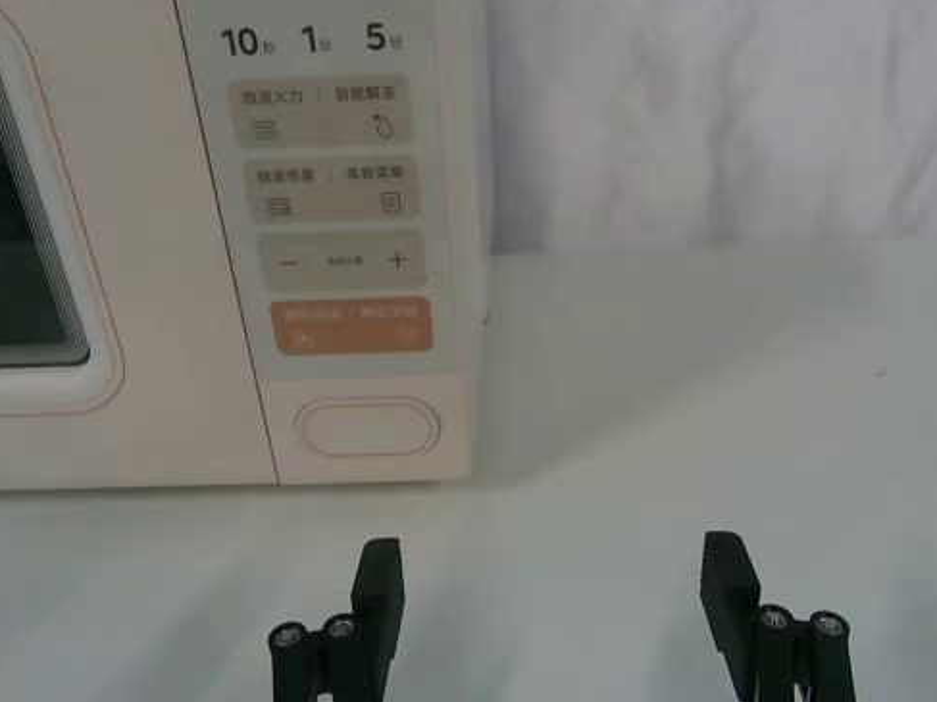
Operator: What distance separates the wide pill-shaped button near x=366, y=427 from the camera?
Robot: Approx. 301mm
Operator: How long is the wide pill-shaped button near x=366, y=427 at its longest point?
Robot: Approx. 55mm
